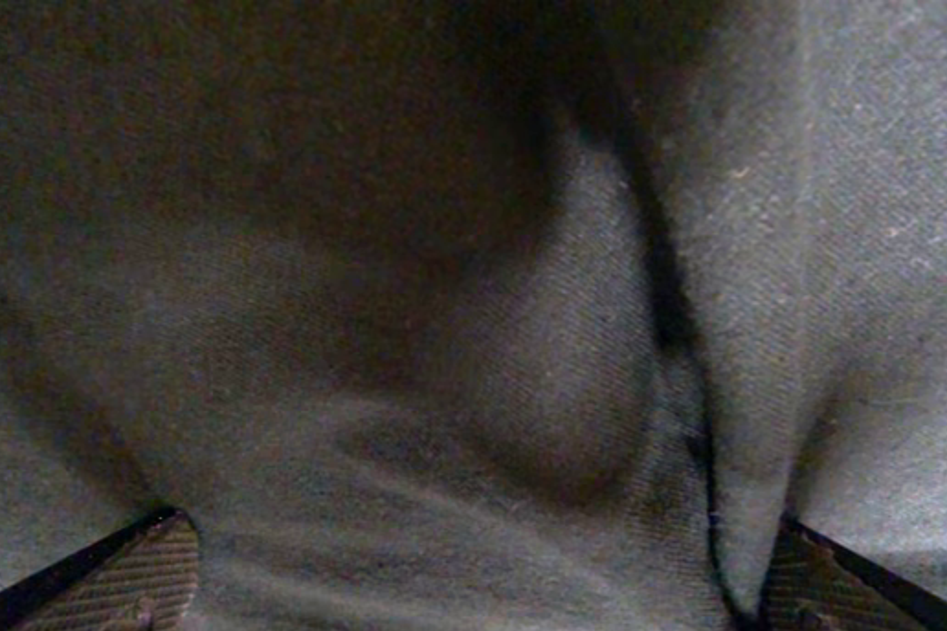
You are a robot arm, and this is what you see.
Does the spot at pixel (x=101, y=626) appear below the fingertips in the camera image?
Yes.
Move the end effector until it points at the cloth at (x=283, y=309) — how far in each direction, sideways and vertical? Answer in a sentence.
You'd go 26 mm to the left and 39 mm up.
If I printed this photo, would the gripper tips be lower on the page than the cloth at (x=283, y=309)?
Yes.
